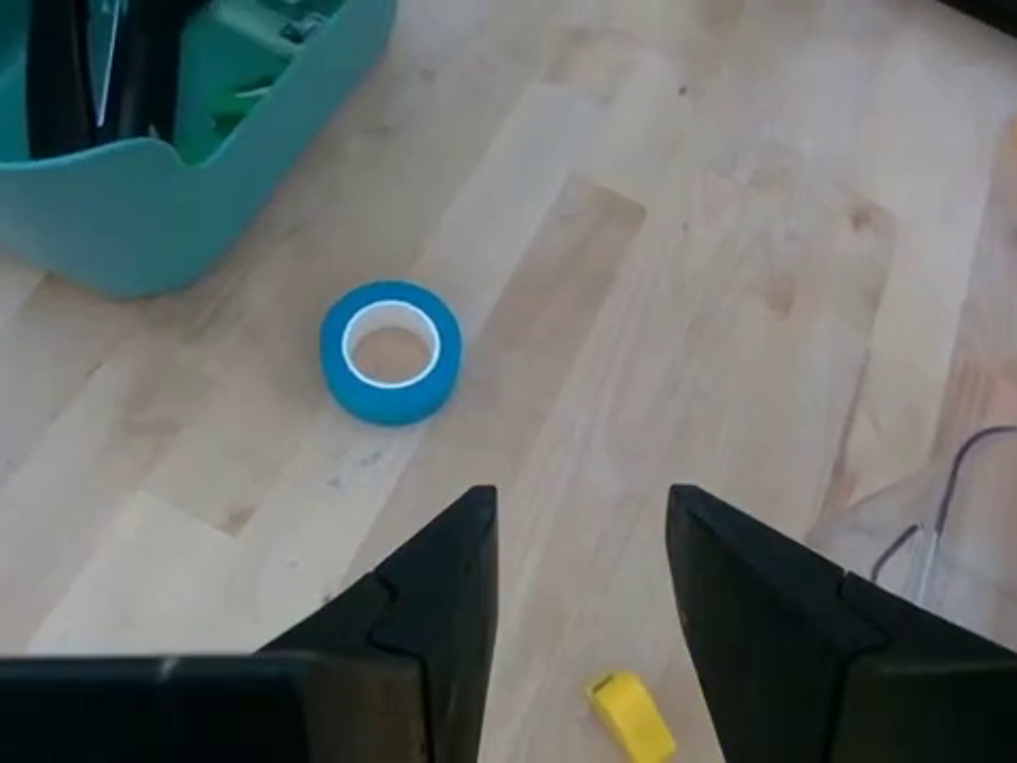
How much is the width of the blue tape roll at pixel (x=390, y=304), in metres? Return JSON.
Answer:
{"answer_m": 0.060}
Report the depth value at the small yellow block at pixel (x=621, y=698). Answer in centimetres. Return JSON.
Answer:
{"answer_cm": 26.6}
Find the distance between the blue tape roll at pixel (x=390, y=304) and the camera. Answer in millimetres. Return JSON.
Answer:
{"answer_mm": 310}
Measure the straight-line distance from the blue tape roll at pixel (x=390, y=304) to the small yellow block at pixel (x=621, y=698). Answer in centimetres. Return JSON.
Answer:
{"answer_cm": 19.1}
